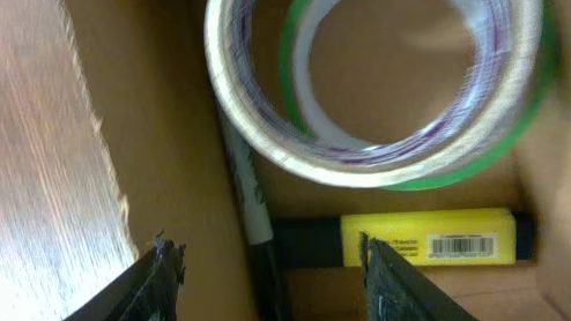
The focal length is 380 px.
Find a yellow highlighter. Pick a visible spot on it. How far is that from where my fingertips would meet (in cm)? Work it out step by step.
Where the fingertips would meet: pixel (273, 260), depth ≈ 9.5 cm
Yellow highlighter: pixel (479, 237), depth ≈ 16.6 cm
Ahead = object depth - fingertip depth = 16.6 - 9.5 = 7.1 cm
Right of the fingertips ≈ 9.1 cm
Down from the fingertips ≈ 1.6 cm
Straight-line distance = sqrt(ahead^2 + right^2 + down^2) = sqrt(7.1^2 + 9.1^2 + 1.6^2) = 11.7 cm
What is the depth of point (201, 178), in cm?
15.0
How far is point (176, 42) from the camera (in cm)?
15.8
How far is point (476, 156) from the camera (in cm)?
12.4
